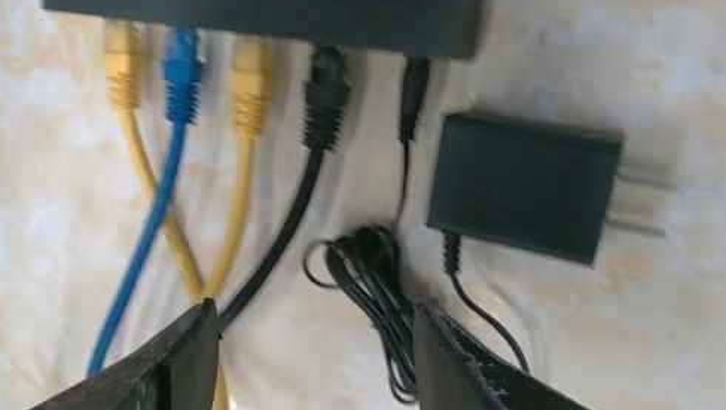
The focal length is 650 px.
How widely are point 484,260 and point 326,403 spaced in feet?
0.285

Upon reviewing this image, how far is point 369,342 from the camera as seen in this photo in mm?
234

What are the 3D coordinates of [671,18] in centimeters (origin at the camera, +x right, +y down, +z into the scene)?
(8.3, -5.0, 17.9)

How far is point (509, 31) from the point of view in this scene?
0.196 m

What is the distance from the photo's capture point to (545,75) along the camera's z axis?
7.65 inches

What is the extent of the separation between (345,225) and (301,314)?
41mm

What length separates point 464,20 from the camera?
0.593 ft

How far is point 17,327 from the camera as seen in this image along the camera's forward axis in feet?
1.033

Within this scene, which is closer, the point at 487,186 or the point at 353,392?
the point at 487,186

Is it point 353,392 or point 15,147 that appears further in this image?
point 15,147

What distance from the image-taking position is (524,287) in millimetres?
208

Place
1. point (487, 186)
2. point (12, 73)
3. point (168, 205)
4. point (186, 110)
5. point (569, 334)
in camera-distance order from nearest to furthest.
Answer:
point (487, 186) < point (569, 334) < point (186, 110) < point (168, 205) < point (12, 73)

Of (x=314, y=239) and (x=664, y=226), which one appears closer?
(x=664, y=226)

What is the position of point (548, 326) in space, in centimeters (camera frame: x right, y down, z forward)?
(5.9, 3.9, 20.7)

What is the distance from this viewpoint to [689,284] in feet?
0.619

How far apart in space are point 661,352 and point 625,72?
0.275ft

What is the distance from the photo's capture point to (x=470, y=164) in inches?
7.19

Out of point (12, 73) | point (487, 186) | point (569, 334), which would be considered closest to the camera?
point (487, 186)

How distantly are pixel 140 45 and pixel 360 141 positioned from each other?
0.094 m

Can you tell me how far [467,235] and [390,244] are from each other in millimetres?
40

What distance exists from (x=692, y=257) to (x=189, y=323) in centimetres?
14.3

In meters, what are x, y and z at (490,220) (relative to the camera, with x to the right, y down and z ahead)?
(0.036, 0.005, 0.183)

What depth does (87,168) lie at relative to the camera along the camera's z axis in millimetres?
275
